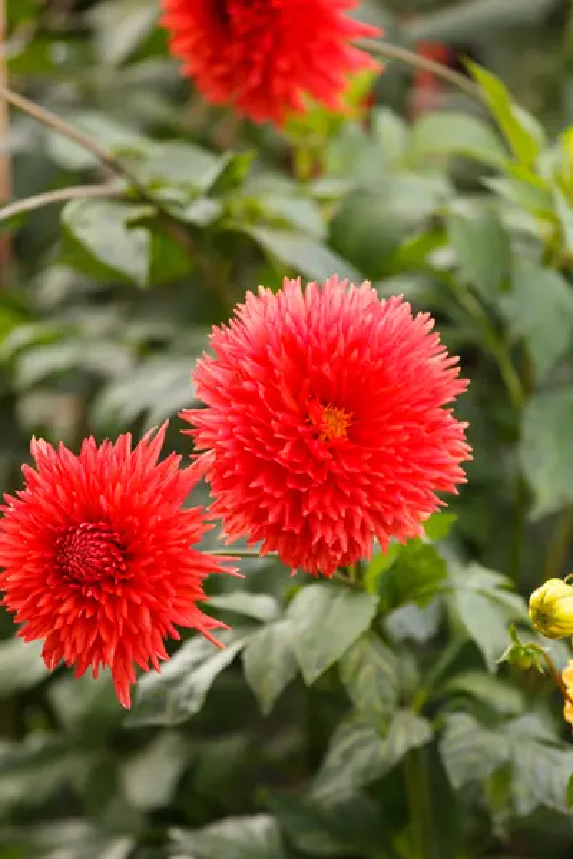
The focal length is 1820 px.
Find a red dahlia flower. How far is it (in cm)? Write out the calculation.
Pixel: (328, 421)
Edges: (325, 284), (331, 573)
Size in pixels = √((331 − 325)² + (573 − 284)²) = 289 px
Actual size ≈ 11.3 cm
Depth = focal length × actual size / size in pixels = 1820 × 11.3 / 289 = 71.2 cm
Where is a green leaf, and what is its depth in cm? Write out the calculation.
Pixel: (367, 753)
Edges: (311, 792), (424, 719)
Size in pixels = √((424 − 311)² + (792 − 719)²) = 135 px
Actual size ≈ 6.7 cm
Depth = focal length × actual size / size in pixels = 1820 × 6.7 / 135 = 90.3 cm
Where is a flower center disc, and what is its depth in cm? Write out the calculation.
Pixel: (90, 553)
Edges: (56, 549), (123, 557)
Size in pixels = √((123 − 56)² + (557 − 549)²) = 67 px
Actual size ≈ 2.6 cm
Depth = focal length × actual size / size in pixels = 1820 × 2.6 / 67 = 70.6 cm
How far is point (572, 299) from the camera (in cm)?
105.1
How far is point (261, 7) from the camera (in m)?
0.947
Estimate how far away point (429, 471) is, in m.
0.718
